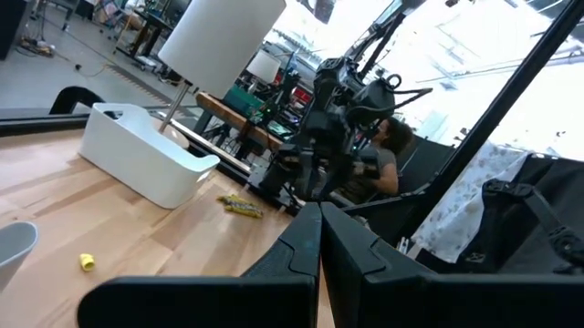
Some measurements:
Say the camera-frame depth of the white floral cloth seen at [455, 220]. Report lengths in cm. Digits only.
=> 257.2
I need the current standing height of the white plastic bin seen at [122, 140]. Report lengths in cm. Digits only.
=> 8.0
